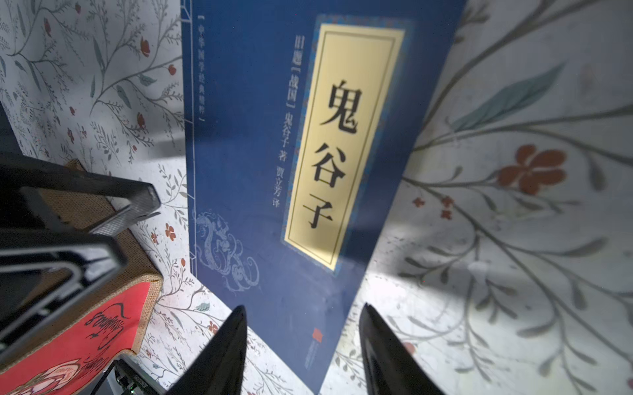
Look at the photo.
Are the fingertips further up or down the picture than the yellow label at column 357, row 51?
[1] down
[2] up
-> 1
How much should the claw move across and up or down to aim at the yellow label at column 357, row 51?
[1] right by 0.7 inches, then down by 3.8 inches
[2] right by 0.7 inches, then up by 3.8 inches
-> 2
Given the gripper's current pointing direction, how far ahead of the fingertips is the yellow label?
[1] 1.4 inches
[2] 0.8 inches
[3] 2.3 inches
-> 1
